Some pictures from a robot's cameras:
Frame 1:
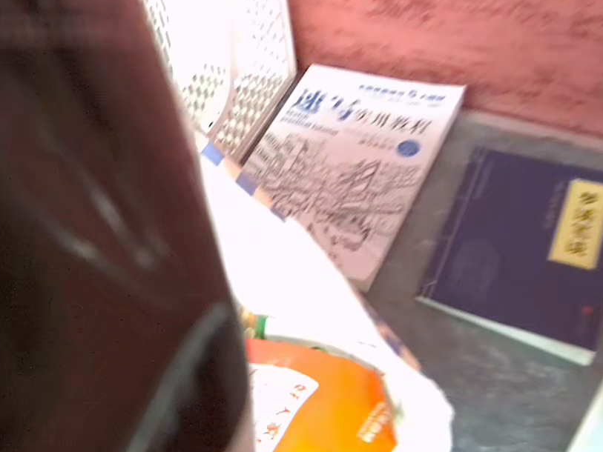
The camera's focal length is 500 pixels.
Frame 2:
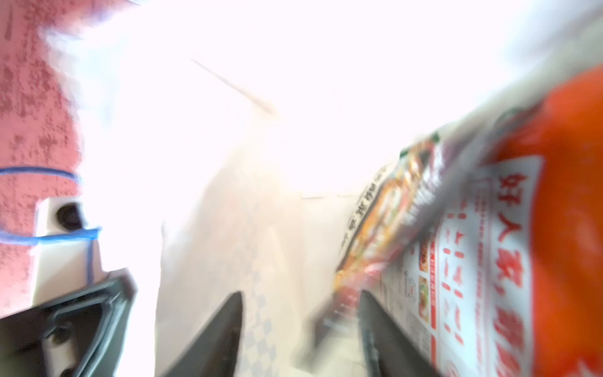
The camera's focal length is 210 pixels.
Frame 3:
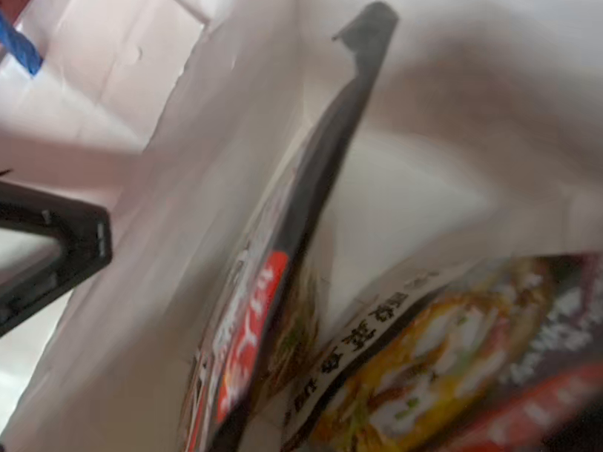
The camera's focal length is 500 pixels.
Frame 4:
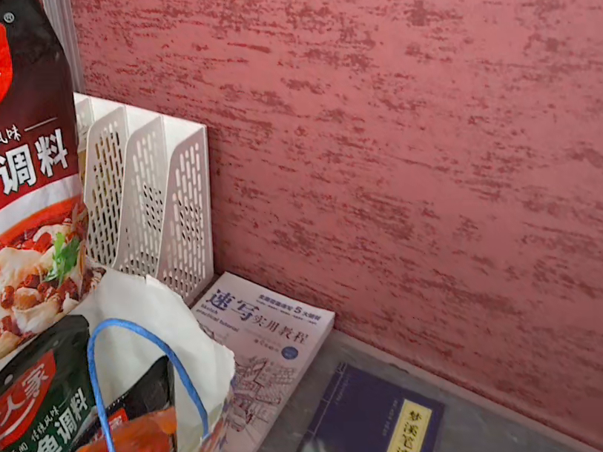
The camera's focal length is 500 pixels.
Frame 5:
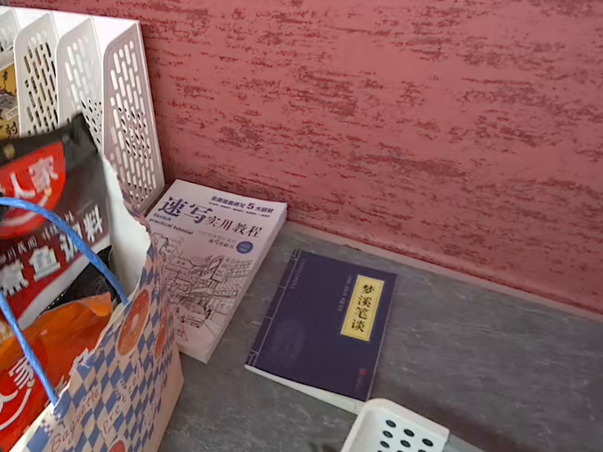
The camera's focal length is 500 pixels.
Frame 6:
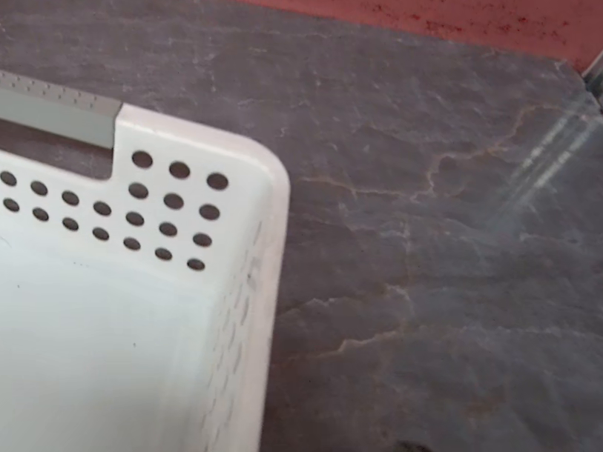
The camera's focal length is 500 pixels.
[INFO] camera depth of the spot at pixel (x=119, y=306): 21.4 centimeters
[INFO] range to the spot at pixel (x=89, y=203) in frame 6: 19.7 centimeters
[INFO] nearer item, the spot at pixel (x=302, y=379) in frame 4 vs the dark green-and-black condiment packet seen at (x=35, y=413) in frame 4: the dark green-and-black condiment packet seen at (x=35, y=413) in frame 4
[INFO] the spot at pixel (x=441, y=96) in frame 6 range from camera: 40.0 centimeters
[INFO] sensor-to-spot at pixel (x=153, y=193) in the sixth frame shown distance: 19.1 centimeters
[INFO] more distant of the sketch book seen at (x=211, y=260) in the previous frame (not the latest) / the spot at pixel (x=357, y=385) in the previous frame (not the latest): the sketch book seen at (x=211, y=260) in the previous frame (not the latest)
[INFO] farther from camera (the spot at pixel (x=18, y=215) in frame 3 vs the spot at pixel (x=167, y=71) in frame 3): the spot at pixel (x=167, y=71) in frame 3
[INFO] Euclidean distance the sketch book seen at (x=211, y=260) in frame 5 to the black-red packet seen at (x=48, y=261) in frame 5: 34.6 centimeters
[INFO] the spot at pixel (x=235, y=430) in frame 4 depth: 64.0 centimeters
